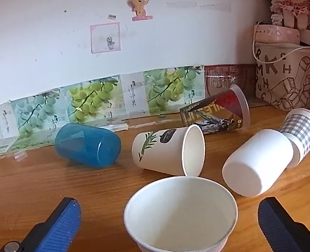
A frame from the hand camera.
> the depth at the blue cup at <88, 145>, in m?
0.32
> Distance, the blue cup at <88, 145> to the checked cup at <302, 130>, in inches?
12
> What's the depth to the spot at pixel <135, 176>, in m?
0.31
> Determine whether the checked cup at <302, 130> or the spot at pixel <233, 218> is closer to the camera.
spot at pixel <233, 218>
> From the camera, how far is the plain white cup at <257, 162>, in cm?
22
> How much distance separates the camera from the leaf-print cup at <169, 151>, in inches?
11
